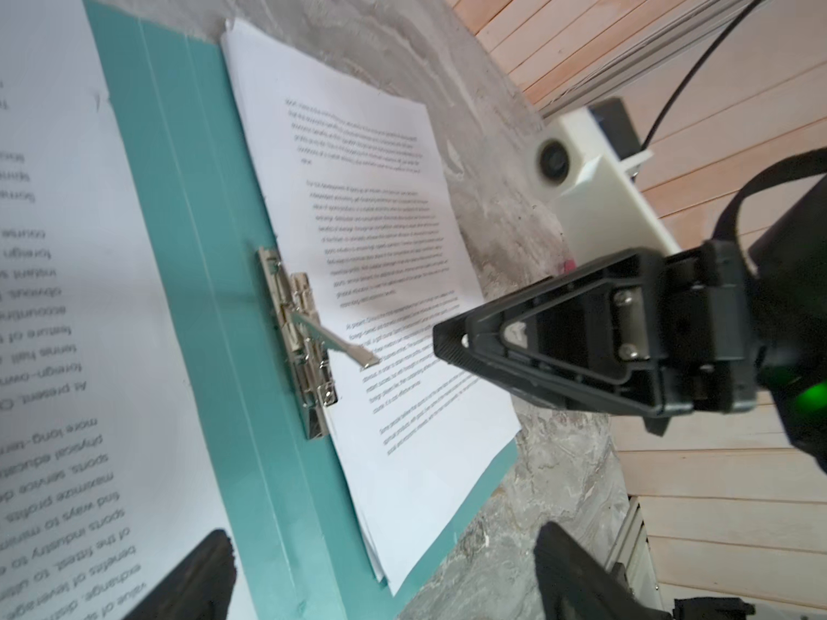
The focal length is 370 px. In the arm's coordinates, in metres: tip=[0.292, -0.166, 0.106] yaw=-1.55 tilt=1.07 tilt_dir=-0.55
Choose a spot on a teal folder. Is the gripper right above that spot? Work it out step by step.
Teal folder: at (323, 604)
Going straight down, the gripper lands at: (225, 526)
Error right in the picture ≈ 0.055 m
Error up in the picture ≈ -0.036 m
Picture right, in the arm's axes = (cos(yaw), sin(yaw)) = (cos(-1.55), sin(-1.55)) = (0.021, -1.000)
Picture up, in the arm's axes = (-sin(yaw), cos(yaw)) = (1.000, 0.021)
Move = error right × picture right + error up × picture up = 0.055 × (0.021, -1.000) + (-0.036) × (1.000, 0.021) = (-0.035, -0.056) m
Target = tip + move = (0.292, -0.166) + (-0.035, -0.056) = (0.257, -0.222) m
Length of the move = √((-0.035)² + (-0.056)²) = 0.066 m
Lined up (within 0.02 m)? 0.066 ≥ 0.02, so no
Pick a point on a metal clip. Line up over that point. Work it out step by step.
Metal clip: at (305, 336)
Going straight down, the gripper lands at: (225, 526)
Error right in the picture ≈ 0.026 m
Error up in the picture ≈ 0.084 m
Picture right, in the arm's axes = (cos(yaw), sin(yaw)) = (cos(-1.55), sin(-1.55)) = (0.021, -1.000)
Picture up, in the arm's axes = (-sin(yaw), cos(yaw)) = (1.000, 0.021)
Move = error right × picture right + error up × picture up = 0.026 × (0.021, -1.000) + 0.084 × (1.000, 0.021) = (0.085, -0.024) m
Target = tip + move = (0.292, -0.166) + (0.085, -0.024) = (0.377, -0.190) m
Length of the move = √(0.085² + (-0.024)²) = 0.088 m
Already lined up (within 0.02 m)? 0.088 ≥ 0.02, so no
